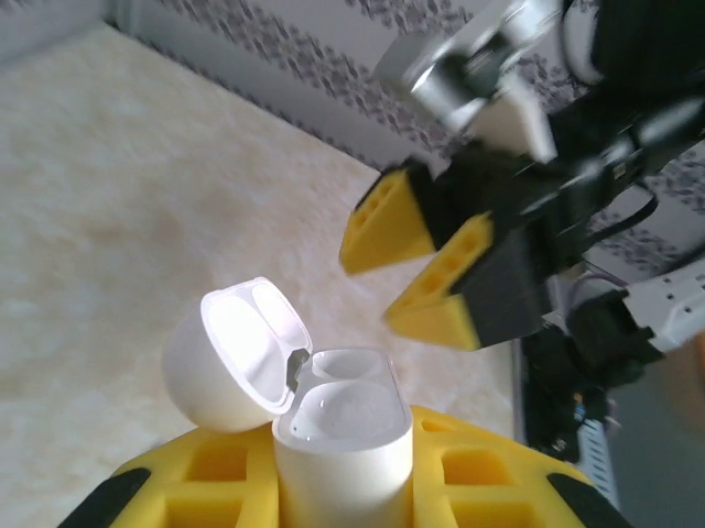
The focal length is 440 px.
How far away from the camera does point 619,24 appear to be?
18.4 cm

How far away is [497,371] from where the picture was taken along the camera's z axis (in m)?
0.53

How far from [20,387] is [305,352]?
33.1cm

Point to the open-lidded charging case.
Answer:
(343, 435)

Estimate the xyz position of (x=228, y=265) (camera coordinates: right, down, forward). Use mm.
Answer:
(-124, -2, 461)

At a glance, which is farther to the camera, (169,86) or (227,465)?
(169,86)

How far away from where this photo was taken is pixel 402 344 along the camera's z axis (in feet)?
1.61

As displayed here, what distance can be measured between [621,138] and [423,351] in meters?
0.33

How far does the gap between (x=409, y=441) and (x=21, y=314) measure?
39.5 cm

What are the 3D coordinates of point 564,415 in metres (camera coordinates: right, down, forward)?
(0.255, 0.172, 0.500)

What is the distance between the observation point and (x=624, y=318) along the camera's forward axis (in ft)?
1.46

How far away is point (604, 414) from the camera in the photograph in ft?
1.74

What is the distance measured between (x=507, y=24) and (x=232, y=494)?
0.18 m

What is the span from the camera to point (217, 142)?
57.3 cm

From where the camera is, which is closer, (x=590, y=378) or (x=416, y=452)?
(x=416, y=452)

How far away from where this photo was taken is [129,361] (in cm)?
36.1

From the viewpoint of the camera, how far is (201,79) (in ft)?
2.11

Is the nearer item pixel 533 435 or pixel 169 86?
pixel 533 435
